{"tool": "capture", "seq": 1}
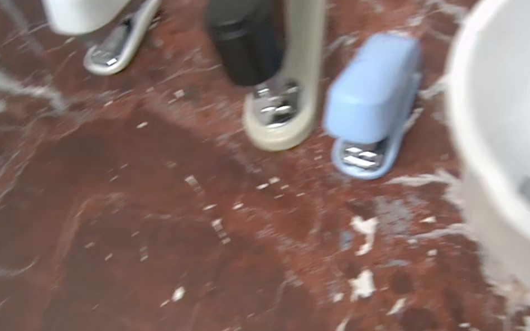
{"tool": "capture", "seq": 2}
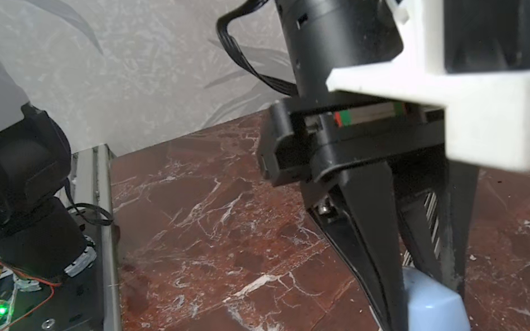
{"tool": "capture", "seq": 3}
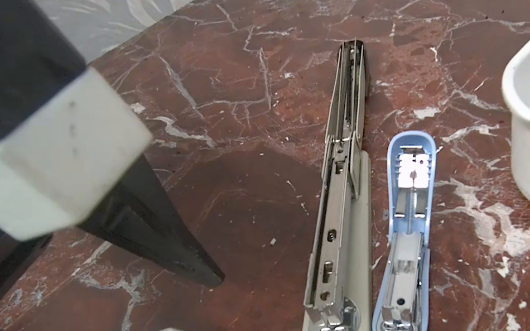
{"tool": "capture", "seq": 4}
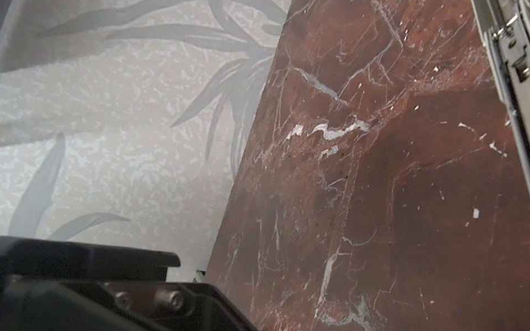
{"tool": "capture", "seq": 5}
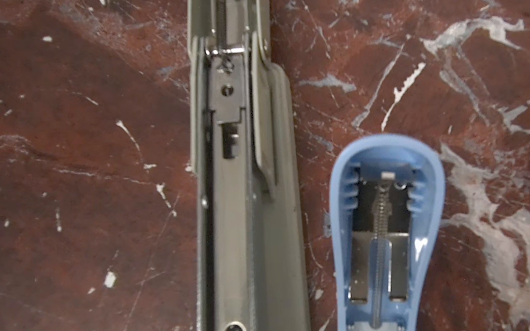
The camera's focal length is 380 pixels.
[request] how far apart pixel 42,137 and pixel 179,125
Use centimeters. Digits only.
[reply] 5.2
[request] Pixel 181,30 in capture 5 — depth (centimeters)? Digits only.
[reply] 17.6
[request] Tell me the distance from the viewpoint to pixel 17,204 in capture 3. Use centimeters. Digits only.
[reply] 9.2
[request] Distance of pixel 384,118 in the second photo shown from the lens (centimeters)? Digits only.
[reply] 14.3
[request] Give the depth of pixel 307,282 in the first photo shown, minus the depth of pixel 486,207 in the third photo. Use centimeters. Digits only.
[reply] -5.3
